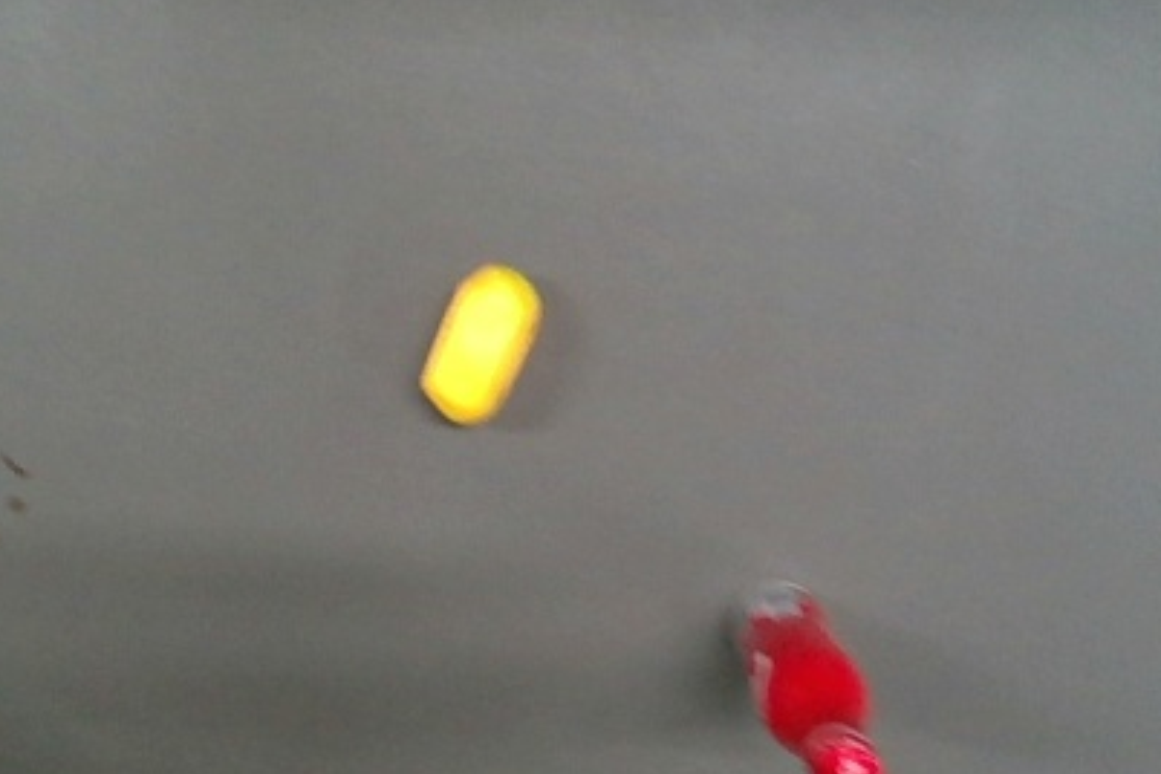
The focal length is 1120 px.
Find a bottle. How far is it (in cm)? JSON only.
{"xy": [807, 680], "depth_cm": 50.8}
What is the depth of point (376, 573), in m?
0.630
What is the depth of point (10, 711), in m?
0.648
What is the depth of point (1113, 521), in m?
0.621
